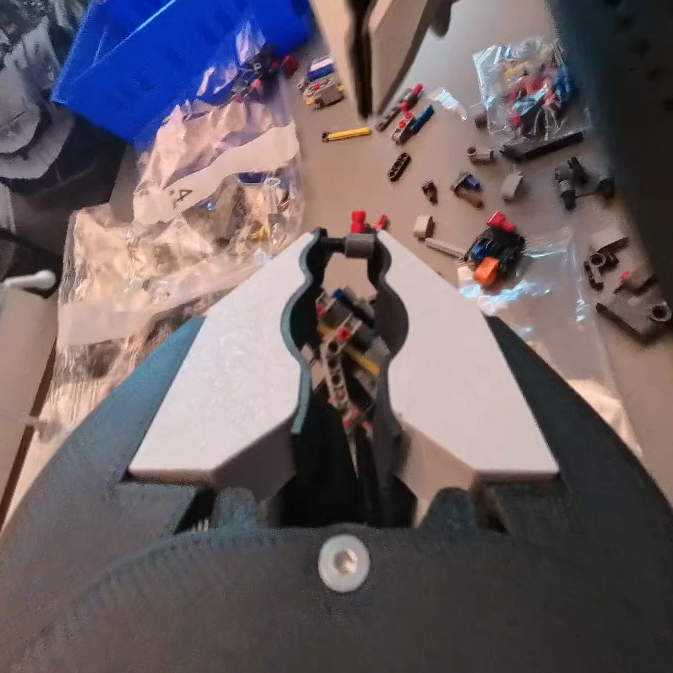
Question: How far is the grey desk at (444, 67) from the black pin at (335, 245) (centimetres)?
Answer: 25.2 cm

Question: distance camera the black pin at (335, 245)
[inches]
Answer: 4.9 in

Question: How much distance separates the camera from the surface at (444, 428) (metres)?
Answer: 0.072 m

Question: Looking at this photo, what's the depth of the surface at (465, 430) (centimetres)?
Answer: 7.1 cm

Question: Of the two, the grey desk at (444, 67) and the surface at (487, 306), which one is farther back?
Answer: the grey desk at (444, 67)

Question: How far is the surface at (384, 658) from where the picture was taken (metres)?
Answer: 0.047 m

